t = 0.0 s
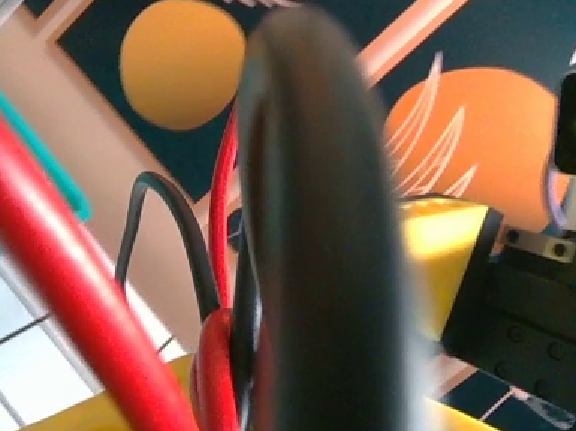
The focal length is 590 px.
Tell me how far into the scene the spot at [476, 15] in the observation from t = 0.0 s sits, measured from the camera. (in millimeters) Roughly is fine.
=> roughly 717 millimeters
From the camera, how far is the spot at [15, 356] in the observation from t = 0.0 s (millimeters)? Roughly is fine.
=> roughly 497 millimeters
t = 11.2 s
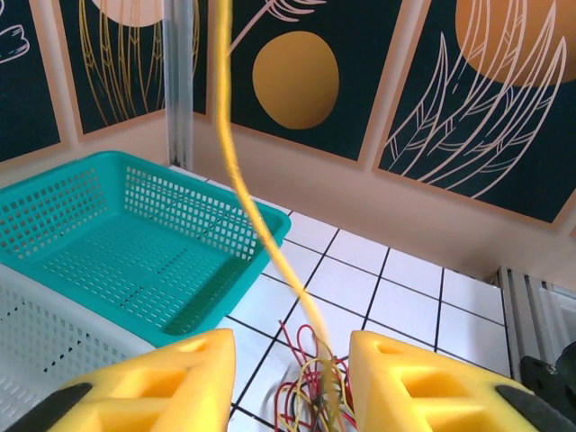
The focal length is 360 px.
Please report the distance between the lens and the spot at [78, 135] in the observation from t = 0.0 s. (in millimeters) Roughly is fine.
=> roughly 808 millimeters
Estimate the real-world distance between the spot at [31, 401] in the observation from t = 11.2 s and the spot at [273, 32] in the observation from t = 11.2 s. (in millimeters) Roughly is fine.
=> roughly 642 millimeters
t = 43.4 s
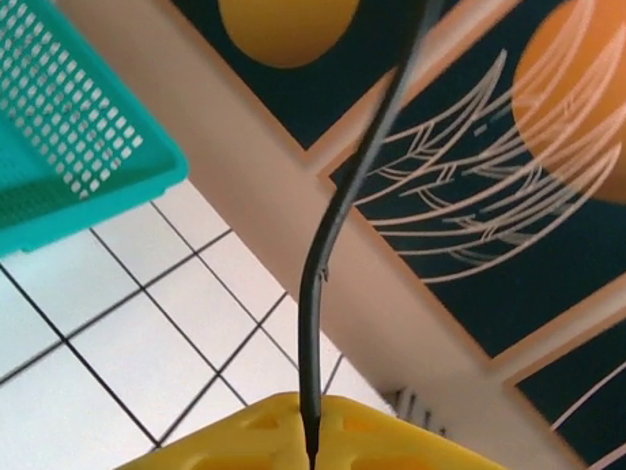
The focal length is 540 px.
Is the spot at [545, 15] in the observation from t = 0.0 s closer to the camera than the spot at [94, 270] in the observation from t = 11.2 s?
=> nope
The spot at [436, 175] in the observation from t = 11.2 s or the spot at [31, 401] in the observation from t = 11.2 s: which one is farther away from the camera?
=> the spot at [436, 175] in the observation from t = 11.2 s
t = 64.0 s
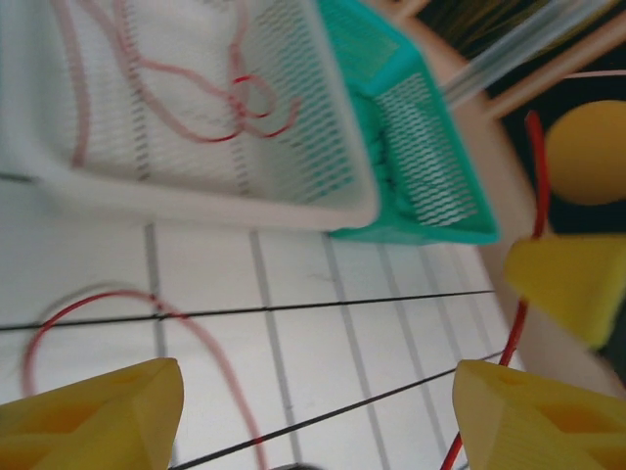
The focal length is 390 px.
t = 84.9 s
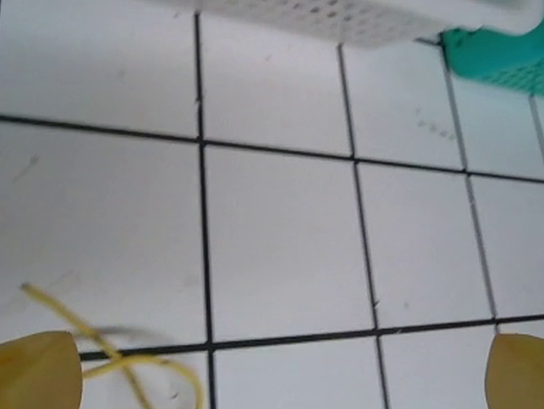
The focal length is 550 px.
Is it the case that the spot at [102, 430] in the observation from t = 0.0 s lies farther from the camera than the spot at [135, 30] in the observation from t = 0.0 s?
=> nope
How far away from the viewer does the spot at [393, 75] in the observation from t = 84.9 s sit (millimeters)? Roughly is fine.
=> roughly 367 millimeters
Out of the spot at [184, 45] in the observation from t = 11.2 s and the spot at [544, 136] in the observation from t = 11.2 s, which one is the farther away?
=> the spot at [184, 45] in the observation from t = 11.2 s
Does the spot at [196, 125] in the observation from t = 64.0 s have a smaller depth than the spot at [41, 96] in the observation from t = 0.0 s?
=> yep
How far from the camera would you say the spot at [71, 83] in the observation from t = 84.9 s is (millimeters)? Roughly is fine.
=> roughly 252 millimeters
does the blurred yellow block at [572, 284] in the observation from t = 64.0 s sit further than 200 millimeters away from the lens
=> nope
